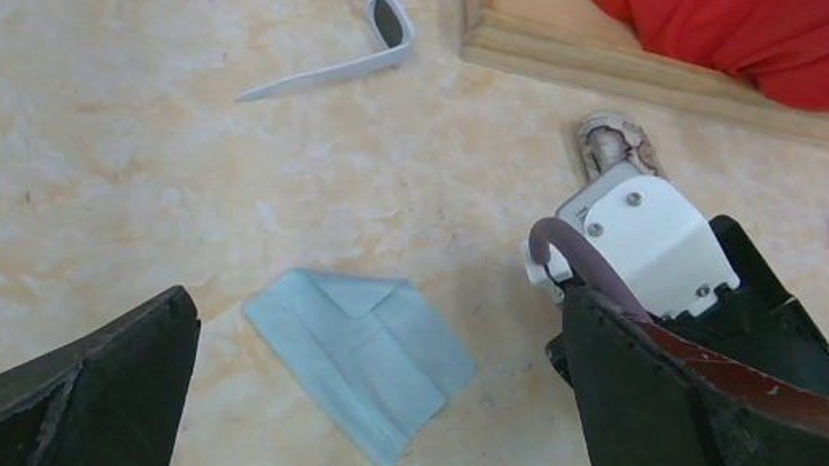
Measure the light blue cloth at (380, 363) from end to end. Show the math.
Real size ≈ 13.0 cm
Opposite edges: (300, 270), (428, 418)
Apparent size = √((428 - 300)² + (418 - 270)²) = 196 px
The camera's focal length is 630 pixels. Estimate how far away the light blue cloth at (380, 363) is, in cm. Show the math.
Distance from the camera = focal length × real size / apparent size = 630 × 13.0 / 196 = 41.8 cm
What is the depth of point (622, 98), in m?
0.608
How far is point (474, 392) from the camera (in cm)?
42.8
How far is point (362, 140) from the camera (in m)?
0.503
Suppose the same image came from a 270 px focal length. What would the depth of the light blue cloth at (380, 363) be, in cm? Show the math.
Distance from the camera = focal length × real size / apparent size = 270 × 13.0 / 196 = 17.9 cm
